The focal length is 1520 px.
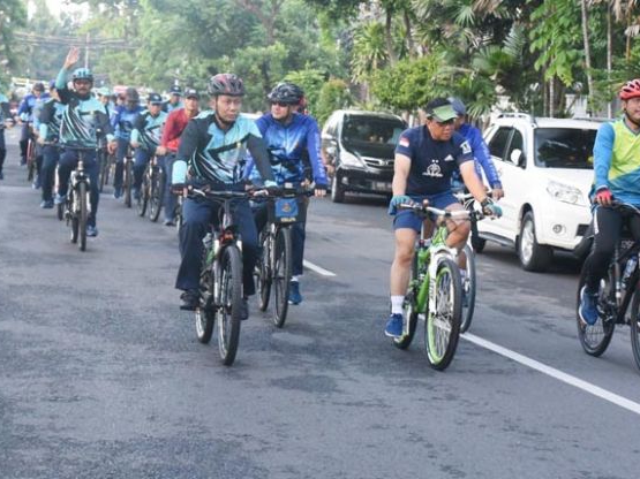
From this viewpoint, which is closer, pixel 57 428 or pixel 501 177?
pixel 57 428

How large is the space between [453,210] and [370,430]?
2732mm

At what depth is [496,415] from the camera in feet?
27.0

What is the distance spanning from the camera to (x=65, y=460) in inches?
270

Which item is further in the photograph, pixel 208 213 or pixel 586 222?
pixel 586 222

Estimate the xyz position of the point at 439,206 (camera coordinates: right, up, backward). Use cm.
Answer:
(82, 23, -1042)

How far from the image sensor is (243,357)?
9927mm

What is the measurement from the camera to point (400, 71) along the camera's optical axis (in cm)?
3256

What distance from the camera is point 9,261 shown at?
15106mm

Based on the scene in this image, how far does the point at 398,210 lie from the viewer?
998cm

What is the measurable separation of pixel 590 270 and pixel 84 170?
7932mm

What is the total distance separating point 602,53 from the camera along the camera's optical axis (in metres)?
24.5

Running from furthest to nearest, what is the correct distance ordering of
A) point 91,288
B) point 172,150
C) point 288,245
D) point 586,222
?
point 172,150 > point 586,222 > point 91,288 > point 288,245

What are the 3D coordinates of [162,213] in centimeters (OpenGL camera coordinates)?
(-229, 38, -2216)

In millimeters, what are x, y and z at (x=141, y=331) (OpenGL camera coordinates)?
(-1276, -655, -10912)

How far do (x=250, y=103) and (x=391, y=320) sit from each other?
174 ft

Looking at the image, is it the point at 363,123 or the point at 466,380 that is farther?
the point at 363,123

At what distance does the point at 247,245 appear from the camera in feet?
33.4

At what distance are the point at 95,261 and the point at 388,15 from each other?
67.5ft

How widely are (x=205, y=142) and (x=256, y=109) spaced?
179ft

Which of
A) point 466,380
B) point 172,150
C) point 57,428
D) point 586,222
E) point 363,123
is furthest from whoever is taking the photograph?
point 363,123

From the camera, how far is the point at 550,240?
53.0ft

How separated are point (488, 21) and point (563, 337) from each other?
16999 mm
